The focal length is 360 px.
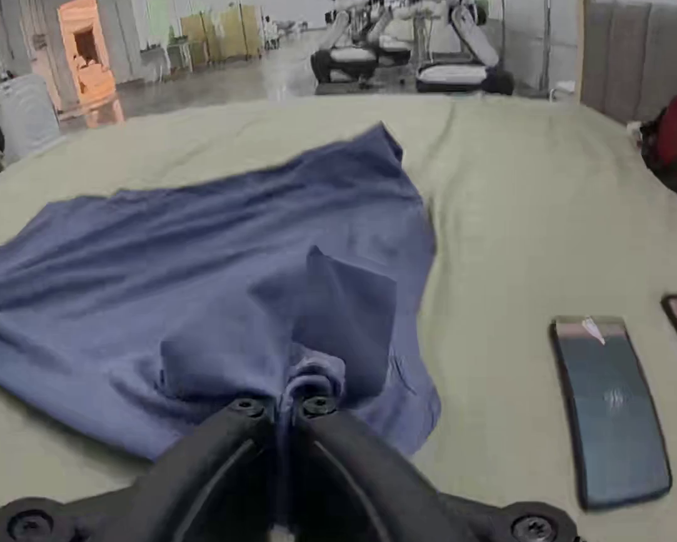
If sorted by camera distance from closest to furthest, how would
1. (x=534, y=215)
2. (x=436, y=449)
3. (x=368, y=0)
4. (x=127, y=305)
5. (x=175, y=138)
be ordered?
(x=436, y=449) < (x=127, y=305) < (x=534, y=215) < (x=175, y=138) < (x=368, y=0)

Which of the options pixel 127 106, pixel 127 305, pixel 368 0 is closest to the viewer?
pixel 127 305

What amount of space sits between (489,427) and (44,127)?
10.947 feet

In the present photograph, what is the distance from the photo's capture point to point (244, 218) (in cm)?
39.4

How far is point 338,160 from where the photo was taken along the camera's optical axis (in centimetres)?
44.2

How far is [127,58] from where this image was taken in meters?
5.250

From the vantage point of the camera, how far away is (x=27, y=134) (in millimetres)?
1886

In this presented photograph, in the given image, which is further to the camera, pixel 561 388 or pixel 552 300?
pixel 552 300

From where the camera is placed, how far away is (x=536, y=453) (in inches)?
7.60

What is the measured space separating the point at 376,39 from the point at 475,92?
275.6cm

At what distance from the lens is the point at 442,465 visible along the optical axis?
0.644 feet

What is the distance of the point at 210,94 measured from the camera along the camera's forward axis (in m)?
4.084

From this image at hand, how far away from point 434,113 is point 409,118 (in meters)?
0.087

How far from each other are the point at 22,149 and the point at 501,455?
317.9 cm

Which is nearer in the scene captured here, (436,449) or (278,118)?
(436,449)

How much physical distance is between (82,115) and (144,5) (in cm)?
276.1

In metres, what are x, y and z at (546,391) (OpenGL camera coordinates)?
(0.154, -0.090, -0.227)

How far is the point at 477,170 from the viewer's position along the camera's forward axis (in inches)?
20.15

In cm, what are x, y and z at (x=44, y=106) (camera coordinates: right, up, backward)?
(-239.0, 131.9, -199.6)

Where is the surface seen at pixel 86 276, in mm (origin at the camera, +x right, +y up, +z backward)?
(-265, -12, -312)

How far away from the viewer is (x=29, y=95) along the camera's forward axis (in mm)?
1803

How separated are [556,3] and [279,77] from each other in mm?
3632

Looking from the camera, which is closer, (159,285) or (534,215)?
(159,285)
